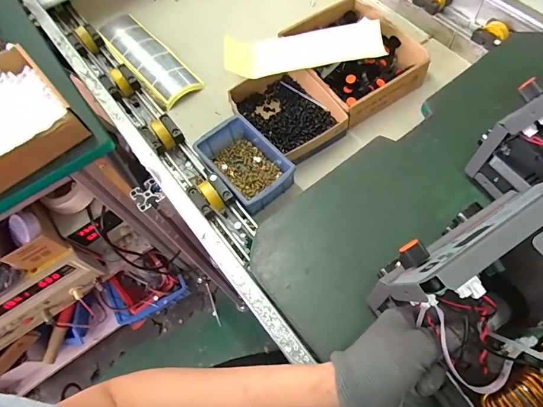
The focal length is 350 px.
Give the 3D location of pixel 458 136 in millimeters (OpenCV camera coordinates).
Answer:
(263, -92, 477)

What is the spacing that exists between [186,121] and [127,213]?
0.249m

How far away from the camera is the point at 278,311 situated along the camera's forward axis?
39.2 cm

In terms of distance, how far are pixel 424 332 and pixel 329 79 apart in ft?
1.612

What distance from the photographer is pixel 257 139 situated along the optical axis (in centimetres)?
57.9

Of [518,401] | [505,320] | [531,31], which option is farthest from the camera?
[531,31]

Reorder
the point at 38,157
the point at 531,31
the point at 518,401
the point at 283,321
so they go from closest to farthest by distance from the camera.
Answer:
1. the point at 518,401
2. the point at 283,321
3. the point at 38,157
4. the point at 531,31

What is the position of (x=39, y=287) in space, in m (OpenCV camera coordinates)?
(-0.457, 0.169, 0.722)

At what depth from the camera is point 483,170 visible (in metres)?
0.410

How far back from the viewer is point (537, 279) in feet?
0.861

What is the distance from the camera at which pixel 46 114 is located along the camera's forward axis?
24.63 inches

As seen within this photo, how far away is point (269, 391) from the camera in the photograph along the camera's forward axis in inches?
10.64

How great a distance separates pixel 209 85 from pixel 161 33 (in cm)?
18.8

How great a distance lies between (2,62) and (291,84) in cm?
44.4

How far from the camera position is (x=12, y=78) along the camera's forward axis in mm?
561

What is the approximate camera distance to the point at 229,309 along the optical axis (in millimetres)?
1233

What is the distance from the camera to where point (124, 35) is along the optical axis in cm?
76.5

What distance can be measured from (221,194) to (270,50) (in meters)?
0.295

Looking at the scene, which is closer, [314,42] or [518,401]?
[518,401]

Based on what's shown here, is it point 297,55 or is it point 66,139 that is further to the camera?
point 297,55

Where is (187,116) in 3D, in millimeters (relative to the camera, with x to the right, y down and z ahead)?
(-148, -155, 652)

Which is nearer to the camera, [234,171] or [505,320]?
[505,320]

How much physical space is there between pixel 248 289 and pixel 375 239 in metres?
0.160
